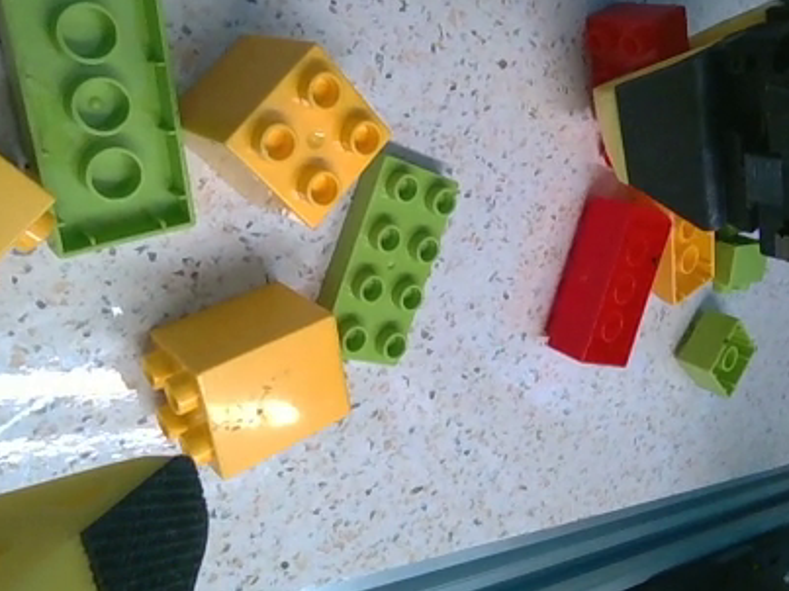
Where in the image do you see a green brick, and how far from the camera (in millimetres)? Answer "n/a" if you can't see it.
(388, 261), 236 mm
Point to an orange cube. Answer "n/a" if you can't see it.
(245, 376)
Give a pixel on the long red brick, and its distance along the optical axis in millimetres. Answer "n/a" if you can't see it.
(613, 278), 298 mm
